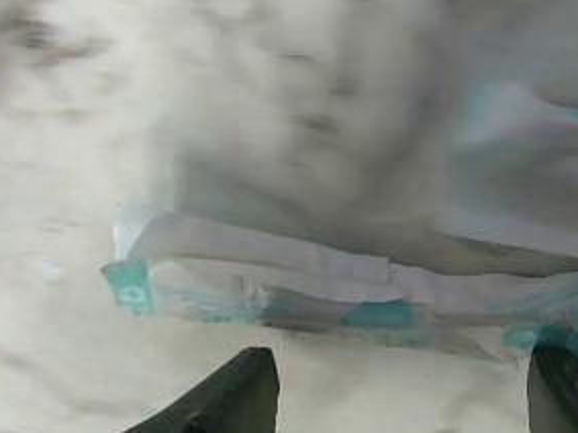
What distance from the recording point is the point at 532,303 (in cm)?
13.3

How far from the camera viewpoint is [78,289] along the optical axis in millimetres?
169

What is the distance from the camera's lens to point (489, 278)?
0.134m

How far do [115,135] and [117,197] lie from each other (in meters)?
0.013

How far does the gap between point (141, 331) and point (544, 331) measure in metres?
0.083

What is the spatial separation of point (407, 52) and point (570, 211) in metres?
0.035

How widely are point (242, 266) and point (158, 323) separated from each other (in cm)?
3.1

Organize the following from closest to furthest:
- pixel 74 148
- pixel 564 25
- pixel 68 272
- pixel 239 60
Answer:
pixel 564 25
pixel 239 60
pixel 74 148
pixel 68 272

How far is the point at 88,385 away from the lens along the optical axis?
0.191 meters

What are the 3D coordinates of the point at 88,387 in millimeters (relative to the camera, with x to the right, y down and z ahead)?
(-45, 39, 192)

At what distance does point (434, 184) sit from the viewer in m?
0.126

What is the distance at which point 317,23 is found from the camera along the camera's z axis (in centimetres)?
11.5

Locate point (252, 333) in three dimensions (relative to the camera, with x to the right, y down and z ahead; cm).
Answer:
(-0.7, 2.3, 16.2)

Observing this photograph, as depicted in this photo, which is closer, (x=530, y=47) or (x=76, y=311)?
(x=530, y=47)

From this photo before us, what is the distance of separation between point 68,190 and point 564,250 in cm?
8.8

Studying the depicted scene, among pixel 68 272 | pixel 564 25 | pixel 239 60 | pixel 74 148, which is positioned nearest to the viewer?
pixel 564 25

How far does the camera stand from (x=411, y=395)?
16.0cm

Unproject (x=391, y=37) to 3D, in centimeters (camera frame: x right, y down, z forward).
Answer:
(1.4, -2.5, 11.3)

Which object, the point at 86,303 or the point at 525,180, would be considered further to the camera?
the point at 86,303

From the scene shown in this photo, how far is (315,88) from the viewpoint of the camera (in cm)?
12.2

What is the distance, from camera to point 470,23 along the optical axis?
0.353 ft
